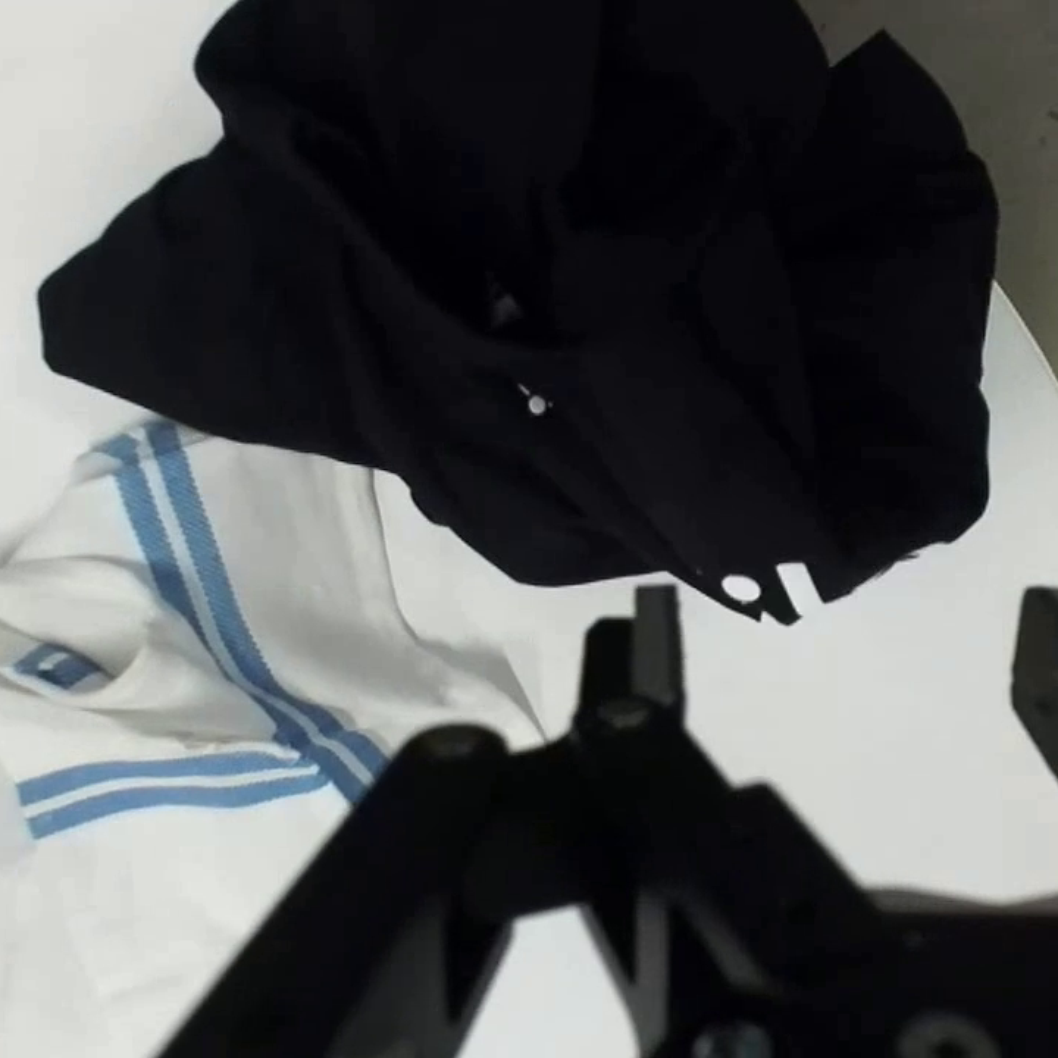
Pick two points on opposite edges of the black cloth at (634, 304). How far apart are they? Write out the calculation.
Real size ≈ 31.5 cm
Opposite edges: (45, 283), (984, 317)
Apparent size = √((984 − 45)² + (317 − 283)²) = 940 px
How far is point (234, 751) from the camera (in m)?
0.399
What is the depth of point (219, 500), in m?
0.402
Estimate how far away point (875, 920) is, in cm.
8.7
